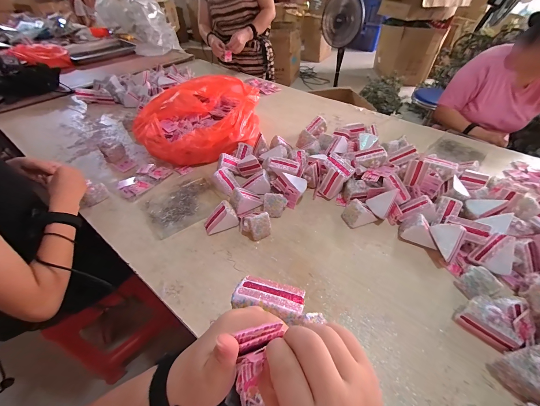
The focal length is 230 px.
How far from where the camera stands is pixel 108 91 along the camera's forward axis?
110.0cm

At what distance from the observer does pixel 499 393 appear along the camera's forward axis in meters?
0.406

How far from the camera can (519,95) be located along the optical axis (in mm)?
1089

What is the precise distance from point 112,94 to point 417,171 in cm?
131.4

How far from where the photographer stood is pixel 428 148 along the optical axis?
909 millimetres

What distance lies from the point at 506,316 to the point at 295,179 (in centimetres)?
51.9

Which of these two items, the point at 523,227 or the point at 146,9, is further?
the point at 146,9

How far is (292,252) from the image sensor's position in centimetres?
59.0

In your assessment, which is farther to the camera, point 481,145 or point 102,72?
point 102,72

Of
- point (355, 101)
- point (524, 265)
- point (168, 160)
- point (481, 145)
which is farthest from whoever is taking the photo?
point (355, 101)

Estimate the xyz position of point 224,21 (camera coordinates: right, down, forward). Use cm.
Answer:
(-27.8, -110.5, 142.7)

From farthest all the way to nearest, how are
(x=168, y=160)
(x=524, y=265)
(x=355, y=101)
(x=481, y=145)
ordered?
(x=355, y=101), (x=481, y=145), (x=168, y=160), (x=524, y=265)

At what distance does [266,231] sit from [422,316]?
38.7cm

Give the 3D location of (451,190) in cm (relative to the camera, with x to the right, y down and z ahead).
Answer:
(51.8, -3.6, 66.8)

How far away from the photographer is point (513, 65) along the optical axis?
3.515 ft

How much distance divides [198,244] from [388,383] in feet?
1.588

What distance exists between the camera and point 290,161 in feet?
2.432

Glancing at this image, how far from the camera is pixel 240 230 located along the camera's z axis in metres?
0.633

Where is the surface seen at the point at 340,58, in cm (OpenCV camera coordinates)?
(70.6, -144.3, 234.7)

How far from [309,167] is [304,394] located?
61.2cm

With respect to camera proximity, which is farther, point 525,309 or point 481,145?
point 481,145

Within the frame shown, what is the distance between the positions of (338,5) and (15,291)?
100.81 inches

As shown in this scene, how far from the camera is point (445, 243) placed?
56.5cm
